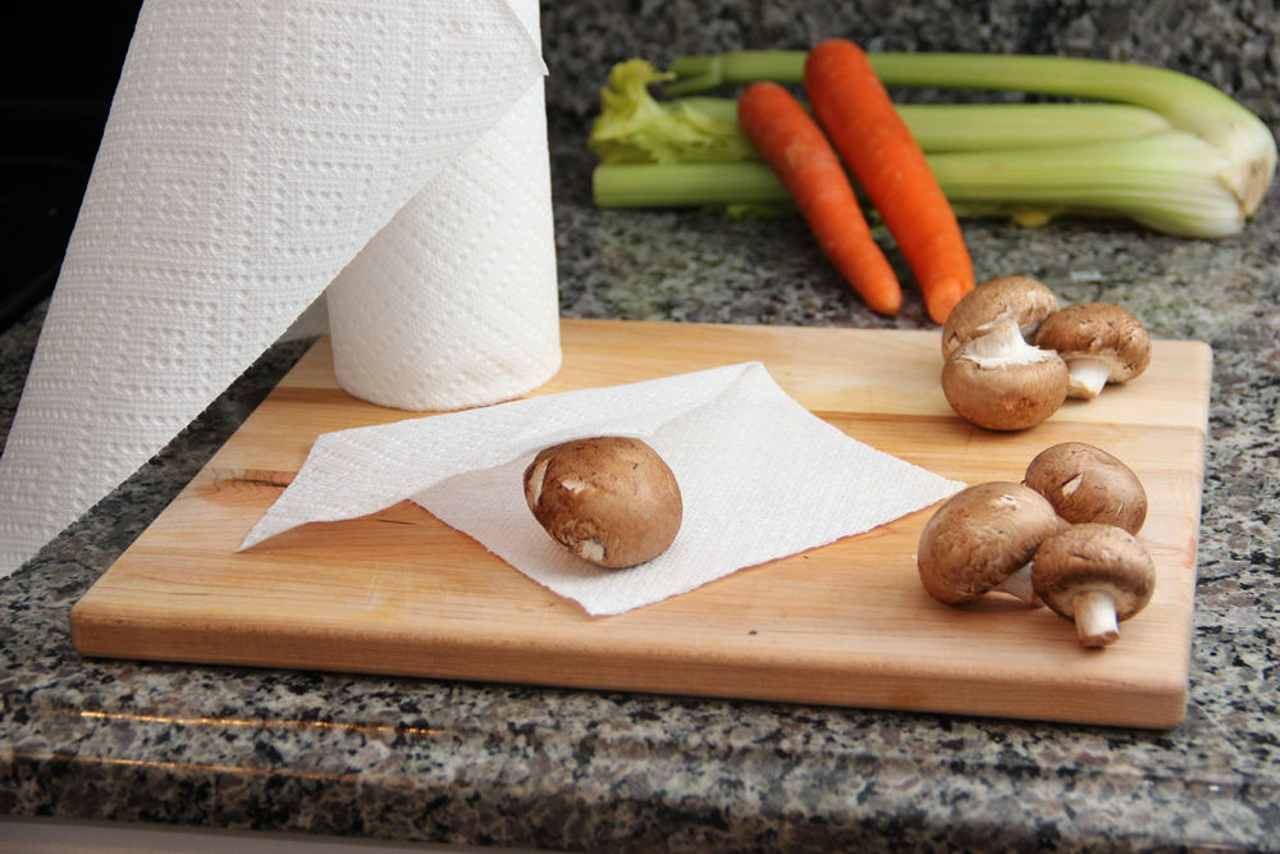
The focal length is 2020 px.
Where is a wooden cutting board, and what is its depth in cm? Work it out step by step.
Location: (708, 628)
Edge pixels: (78, 604), (1192, 543)
Apparent span = √((1192 − 78)² + (604 − 543)²) = 1116 px
Physical span ≈ 36.6 cm
Distance from the camera = focal length × physical span ÷ apparent span = 2020 × 36.6 ÷ 1116 = 66.2 cm
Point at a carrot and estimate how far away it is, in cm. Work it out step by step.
Location: (888, 169)
Edge pixels: (822, 41), (958, 300)
Apparent span = √((958 − 822)² + (300 − 41)²) = 293 px
Physical span ≈ 14.2 cm
Distance from the camera = focal length × physical span ÷ apparent span = 2020 × 14.2 ÷ 293 = 97.9 cm
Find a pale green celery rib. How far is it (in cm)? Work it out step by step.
Location: (992, 183)
Edge pixels: (593, 183), (1233, 199)
Apparent span = √((1233 − 593)² + (199 − 183)²) = 640 px
Physical span ≈ 31.8 cm
Distance from the camera = focal length × physical span ÷ apparent span = 2020 × 31.8 ÷ 640 = 100.4 cm
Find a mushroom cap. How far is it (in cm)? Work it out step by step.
Location: (606, 499)
Edge pixels: (525, 471), (679, 525)
Apparent span = √((679 − 525)² + (525 − 471)²) = 163 px
Physical span ≈ 5.3 cm
Distance from the camera = focal length × physical span ÷ apparent span = 2020 × 5.3 ÷ 163 = 65.7 cm
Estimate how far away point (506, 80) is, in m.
0.69
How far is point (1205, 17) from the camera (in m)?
1.07
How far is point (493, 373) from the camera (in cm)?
79.7
